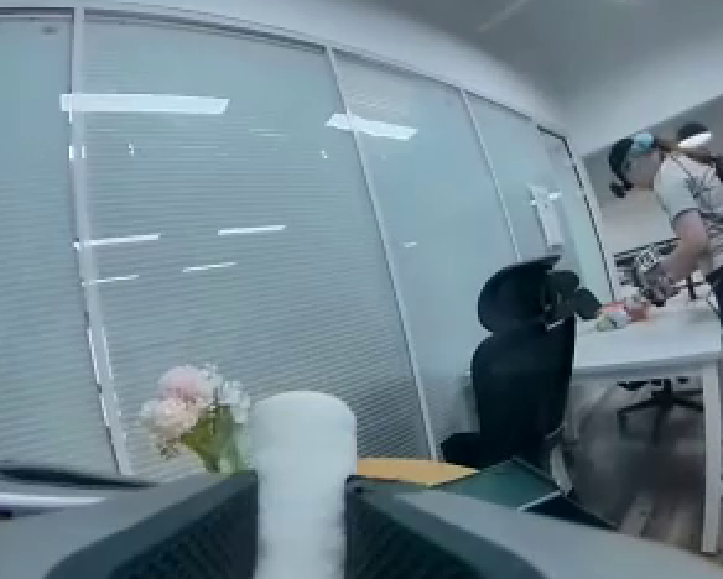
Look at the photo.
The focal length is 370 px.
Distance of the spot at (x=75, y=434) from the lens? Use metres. 0.768
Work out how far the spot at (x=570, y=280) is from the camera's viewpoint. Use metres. 2.609
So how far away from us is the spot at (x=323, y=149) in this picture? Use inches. 59.4
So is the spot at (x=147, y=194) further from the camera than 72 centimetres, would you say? yes
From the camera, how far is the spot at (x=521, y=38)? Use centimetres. 333.8
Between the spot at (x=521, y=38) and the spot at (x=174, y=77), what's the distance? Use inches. 144.3
